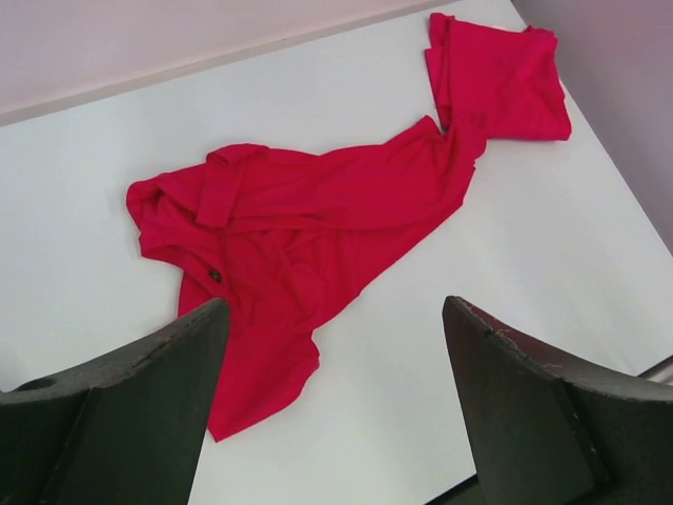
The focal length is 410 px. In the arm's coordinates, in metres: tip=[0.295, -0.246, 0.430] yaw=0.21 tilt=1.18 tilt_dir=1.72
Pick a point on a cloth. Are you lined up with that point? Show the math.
Cloth: pixel (279, 231)
Going straight down, the gripper lands at: (297, 359)
Offset right in the picture ~ -0.029 m
Offset up in the picture ~ 0.173 m
Picture right, in the arm's axes = (cos(yaw), sin(yaw)) = (cos(0.21), sin(0.21)) = (0.978, 0.208)
Picture up, in the arm's axes = (-sin(yaw), cos(yaw)) = (-0.208, 0.978)
Move = offset right * picture right + offset up * picture up = -0.029 * (0.978, 0.208) + 0.173 * (-0.208, 0.978) = (-0.064, 0.163) m
Target = tip + move = (0.295, -0.246) + (-0.064, 0.163) = (0.231, -0.083) m
Distance to move = sqrt((-0.064)**2 + 0.163**2) = 0.175 m
Lined up (within 0.02 m)? 0.175 >= 0.02, so no
